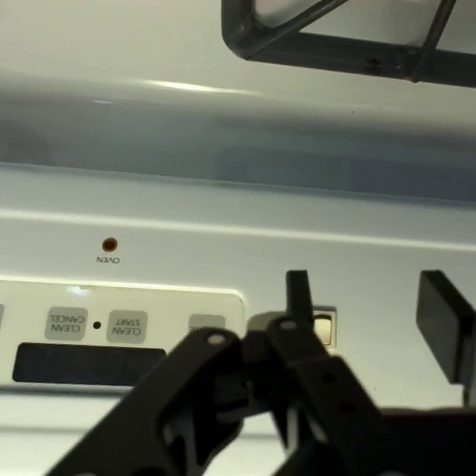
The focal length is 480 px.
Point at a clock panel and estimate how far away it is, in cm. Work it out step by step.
Location: (30, 330)
Edge pixels: (86, 391), (91, 284)
Size in the image = √((91 - 86)² + (391 - 284)²) = 107 px
Physical size ≈ 5.2 cm
Distance = focal length · physical size / size in the image = 480 · 5.2 / 107 = 23.3 cm
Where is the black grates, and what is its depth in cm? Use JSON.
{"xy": [468, 71], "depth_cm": 35.1}
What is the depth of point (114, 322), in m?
0.25
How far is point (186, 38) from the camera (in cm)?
32.5
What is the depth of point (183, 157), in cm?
38.0
